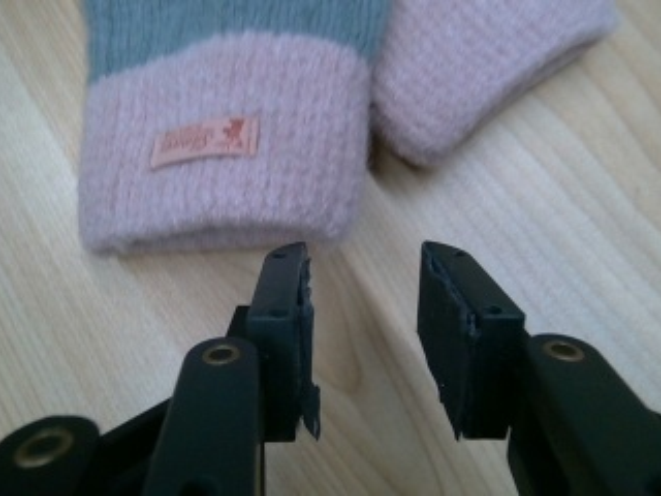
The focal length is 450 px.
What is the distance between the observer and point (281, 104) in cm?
12.0

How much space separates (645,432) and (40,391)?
5.51 inches

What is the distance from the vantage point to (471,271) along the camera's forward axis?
0.08 meters

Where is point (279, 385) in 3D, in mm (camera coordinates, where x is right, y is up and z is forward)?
(-8, -22, 72)

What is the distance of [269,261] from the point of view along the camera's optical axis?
91 millimetres

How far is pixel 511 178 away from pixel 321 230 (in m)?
0.06

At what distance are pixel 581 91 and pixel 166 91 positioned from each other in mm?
127

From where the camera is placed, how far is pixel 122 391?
0.12 meters

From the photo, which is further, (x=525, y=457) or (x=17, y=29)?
(x=17, y=29)

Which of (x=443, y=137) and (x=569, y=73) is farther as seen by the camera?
(x=569, y=73)

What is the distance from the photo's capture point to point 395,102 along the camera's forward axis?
12.7cm

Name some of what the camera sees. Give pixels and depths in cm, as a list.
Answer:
- labelled pink cuff (222, 145): 11.8 cm

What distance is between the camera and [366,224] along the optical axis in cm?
13.4

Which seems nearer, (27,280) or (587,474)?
(587,474)

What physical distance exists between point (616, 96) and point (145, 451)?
0.16 m

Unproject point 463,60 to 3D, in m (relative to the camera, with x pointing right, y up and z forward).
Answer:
(0.037, 0.052, 0.125)

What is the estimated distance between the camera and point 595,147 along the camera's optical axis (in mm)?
139

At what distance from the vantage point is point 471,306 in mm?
71
